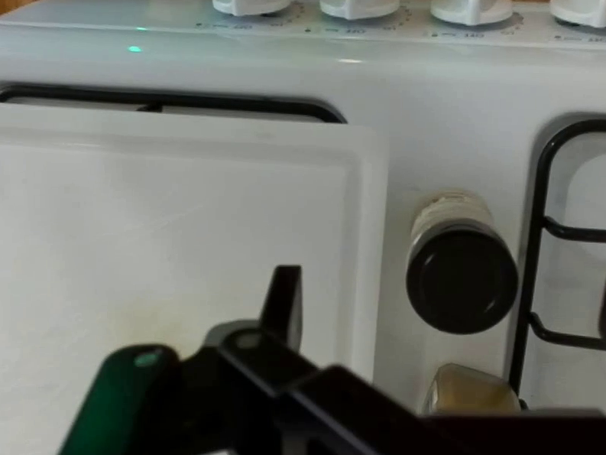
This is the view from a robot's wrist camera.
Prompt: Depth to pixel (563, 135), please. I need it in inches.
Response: Around 11.3 in.

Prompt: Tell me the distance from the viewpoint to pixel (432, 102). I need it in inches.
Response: Maybe 11.8 in.

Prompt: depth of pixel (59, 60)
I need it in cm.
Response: Approximately 33.8 cm.

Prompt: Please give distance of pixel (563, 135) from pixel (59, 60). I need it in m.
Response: About 0.287 m.

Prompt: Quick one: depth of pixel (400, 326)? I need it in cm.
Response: Around 34.1 cm.

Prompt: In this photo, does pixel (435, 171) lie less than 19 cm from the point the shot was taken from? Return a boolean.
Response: false

